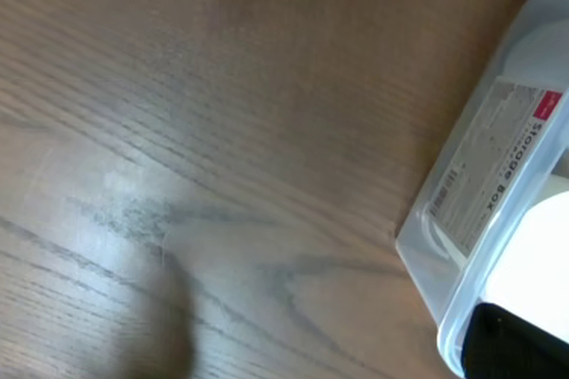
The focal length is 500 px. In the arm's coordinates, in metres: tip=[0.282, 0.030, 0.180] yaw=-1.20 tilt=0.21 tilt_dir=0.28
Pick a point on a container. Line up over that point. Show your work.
Container: at (493, 170)
Spot straight below the gripper: (215, 131)
Offset right in the picture ≈ 0.121 m
Offset up in the picture ≈ -0.002 m
Picture right, in the arm's axes = (cos(yaw), sin(yaw)) = (cos(-1.20), sin(-1.20)) = (0.362, -0.932)
Picture up, in the arm's axes = (-sin(yaw), cos(yaw)) = (0.932, 0.362)
Move = offset right · picture right + offset up · picture up = 0.121 · (0.362, -0.932) + (-0.002) · (0.932, 0.362) = (0.042, -0.113) m
Target = tip + move = (0.282, 0.030) + (0.042, -0.113) = (0.324, -0.083) m
Distance to move = √(0.042² + (-0.113)²) = 0.121 m
Already lined up (within 0.02 m)? 0.121 ≥ 0.02, so no
